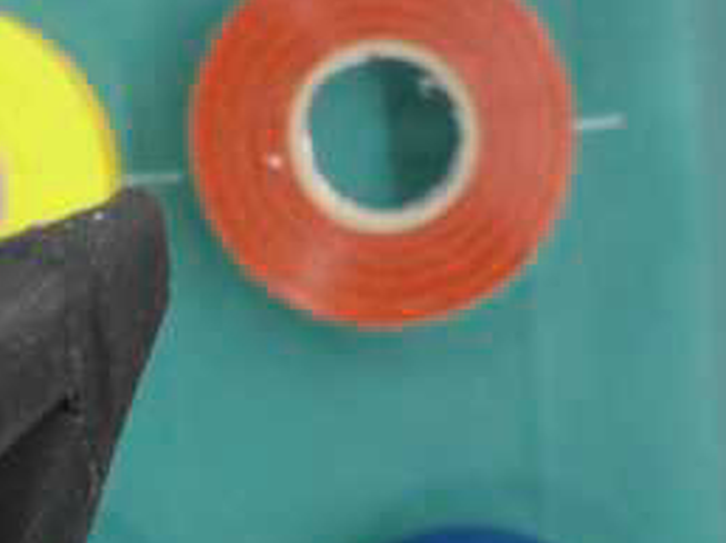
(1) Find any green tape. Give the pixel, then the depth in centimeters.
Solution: The camera can't see the green tape from here.
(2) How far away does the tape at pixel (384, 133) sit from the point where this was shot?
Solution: About 37.0 cm from the camera.
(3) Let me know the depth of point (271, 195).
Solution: About 35.3 cm from the camera.
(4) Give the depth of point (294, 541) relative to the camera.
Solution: 37.8 cm, roughly.
